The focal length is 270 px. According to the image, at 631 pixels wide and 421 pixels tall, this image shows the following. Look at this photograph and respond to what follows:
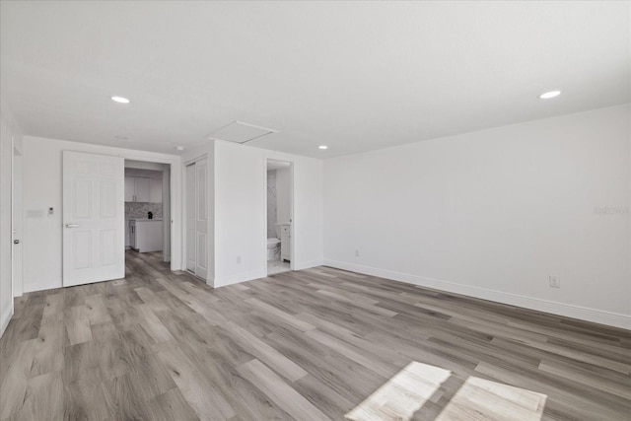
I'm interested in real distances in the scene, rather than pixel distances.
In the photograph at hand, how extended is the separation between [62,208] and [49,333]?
7.87ft

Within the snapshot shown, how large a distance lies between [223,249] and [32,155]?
3.12m

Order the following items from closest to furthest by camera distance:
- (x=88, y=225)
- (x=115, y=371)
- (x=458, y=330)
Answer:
(x=115, y=371), (x=458, y=330), (x=88, y=225)

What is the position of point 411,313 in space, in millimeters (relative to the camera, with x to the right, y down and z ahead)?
(1149, 1225, 3268)

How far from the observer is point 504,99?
8.80 feet

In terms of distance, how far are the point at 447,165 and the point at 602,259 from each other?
203cm

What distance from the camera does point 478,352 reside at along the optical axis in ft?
7.81

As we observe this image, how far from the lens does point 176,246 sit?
5461 mm

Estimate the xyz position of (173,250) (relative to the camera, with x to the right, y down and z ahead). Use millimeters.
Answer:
(-2831, 803, 5434)

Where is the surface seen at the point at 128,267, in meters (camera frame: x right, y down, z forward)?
(-3.90, 1.19, 5.71)

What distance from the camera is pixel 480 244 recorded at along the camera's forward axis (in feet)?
12.4

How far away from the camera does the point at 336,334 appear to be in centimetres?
271

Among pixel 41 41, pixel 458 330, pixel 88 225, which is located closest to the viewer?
pixel 41 41

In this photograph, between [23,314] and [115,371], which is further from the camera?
[23,314]

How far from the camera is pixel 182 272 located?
5297 millimetres

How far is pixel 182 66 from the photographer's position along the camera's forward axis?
2.03 metres

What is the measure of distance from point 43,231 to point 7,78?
9.67 ft

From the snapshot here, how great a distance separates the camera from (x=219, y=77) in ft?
7.20

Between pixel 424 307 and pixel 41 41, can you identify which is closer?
pixel 41 41

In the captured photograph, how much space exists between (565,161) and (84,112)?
5.43 meters

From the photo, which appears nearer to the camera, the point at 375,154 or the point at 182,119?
the point at 182,119

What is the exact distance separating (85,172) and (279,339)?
14.1 feet

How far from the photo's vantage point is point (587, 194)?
3.05 m
